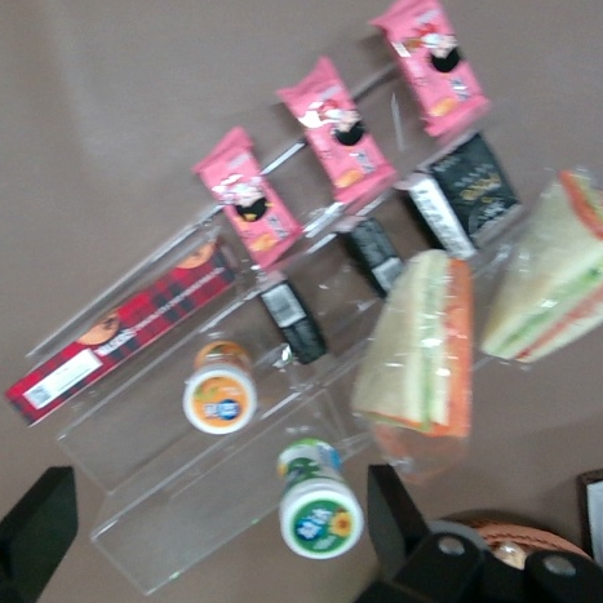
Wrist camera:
1. Would cropping away the left half of the photo leave the sandwich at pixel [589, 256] in it?
Yes.
2. After spinning the image half a turn, is the sandwich on the right-hand side?
No.
